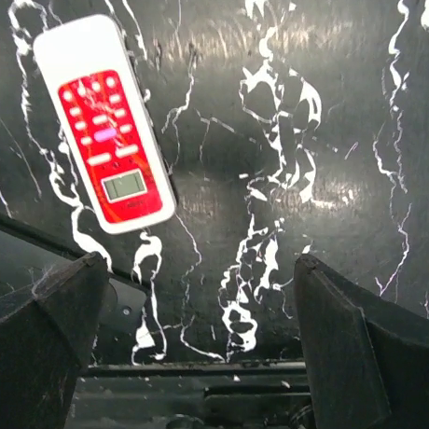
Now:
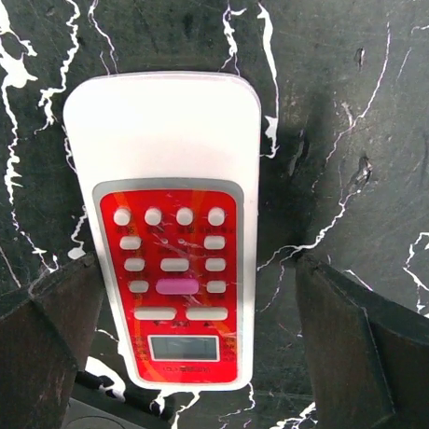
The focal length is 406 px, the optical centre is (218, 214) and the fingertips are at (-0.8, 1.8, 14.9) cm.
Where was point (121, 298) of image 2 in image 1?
[81, 154]
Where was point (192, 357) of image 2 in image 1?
[131, 193]
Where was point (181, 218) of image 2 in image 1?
[95, 88]
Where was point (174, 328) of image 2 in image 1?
[114, 169]
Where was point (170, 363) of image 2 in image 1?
[120, 202]
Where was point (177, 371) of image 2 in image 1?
[126, 209]
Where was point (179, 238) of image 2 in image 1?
[98, 101]
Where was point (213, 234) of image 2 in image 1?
[112, 93]
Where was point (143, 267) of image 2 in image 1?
[85, 125]
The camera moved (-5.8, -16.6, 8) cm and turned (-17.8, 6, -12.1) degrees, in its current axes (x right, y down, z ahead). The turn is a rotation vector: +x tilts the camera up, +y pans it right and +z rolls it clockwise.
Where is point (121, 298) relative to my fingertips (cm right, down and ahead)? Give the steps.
Same point in image 1: (81, 154)
Lens distortion: small
Corrected for the turn = (81, 154) rotated by (17.8, -6, 12.1) degrees = (45, -30)
Disparity in y = -30 - 298 = -328 px
Pixels from centre = -30 - 214 = -244 px
Depth = (focal length × move down - pixels from centre × move ahead) / disparity = (406 × (-16.6) - (-244) × 8) / (-328) = (-6739.6 - (-1952)) / (-328) = -4787.6 / (-328) = 14.6 cm
Right of the camera = (x - centre x) × depth / focal length = (121 - 218) × 14.6 / 406 = -3.5 cm
Down from the camera = (y - centre y) × depth / focal length = (298 - 214) × 14.6 / 406 = 3.0 cm
From the fingertips = (right, down, depth) - fingertips = (-3.5, 3.0, 14.6) - (-0.8, 1.8, 14.9) = (-2.7, 1.2, -0.3) cm
Between the fingers? maybe
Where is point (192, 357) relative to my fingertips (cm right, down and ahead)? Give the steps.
Same point in image 1: (131, 193)
Lens distortion: small
Corrected for the turn = (131, 193) rotated by (17.8, -6, 12.1) degrees = (98, 33)
Disparity in y = 33 - 357 = -324 px
Pixels from centre = 33 - 214 = -181 px
Depth = (focal length × move down - pixels from centre × move ahead) / disparity = (406 × (-16.6) - (-181) × 8) / (-324) = (-6739.6 - (-1448)) / (-324) = -5291.6 / (-324) = 16.3 cm
Right of the camera = (x - centre x) × depth / focal length = (192 - 218) × 16.3 / 406 = -1.0 cm
Down from the camera = (y - centre y) × depth / focal length = (357 - 214) × 16.3 / 406 = 5.7 cm
From the fingertips = (right, down, depth) - fingertips = (-1.0, 5.7, 16.3) - (-0.8, 1.8, 14.9) = (-0.2, 3.9, 1.4) cm
Between the fingers? no
